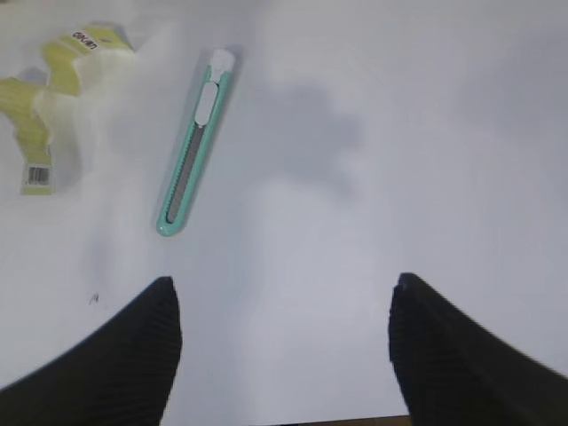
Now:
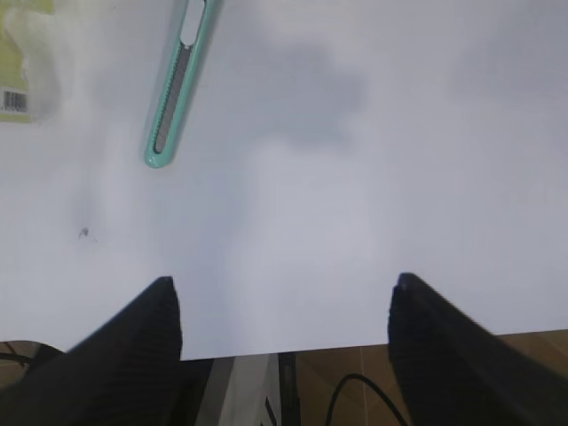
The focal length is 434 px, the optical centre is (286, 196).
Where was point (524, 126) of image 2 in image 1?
[517, 199]
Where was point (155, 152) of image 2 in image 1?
[167, 222]
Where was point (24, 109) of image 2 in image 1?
[46, 182]
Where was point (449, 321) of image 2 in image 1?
on the gripper
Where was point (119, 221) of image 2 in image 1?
[129, 288]
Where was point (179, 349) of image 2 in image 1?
on the gripper
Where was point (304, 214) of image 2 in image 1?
[309, 282]
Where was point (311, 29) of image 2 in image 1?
[315, 110]
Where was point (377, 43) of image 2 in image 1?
[376, 122]
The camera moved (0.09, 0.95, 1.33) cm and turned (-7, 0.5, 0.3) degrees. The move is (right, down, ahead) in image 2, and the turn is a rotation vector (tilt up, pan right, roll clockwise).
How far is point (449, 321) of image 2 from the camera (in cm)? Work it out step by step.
Match in image 1: it moves with the camera, so can't triangulate
Depth: about 9.1 cm
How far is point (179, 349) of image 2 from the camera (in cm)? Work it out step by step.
Match in image 1: it moves with the camera, so can't triangulate
Depth: about 12.0 cm
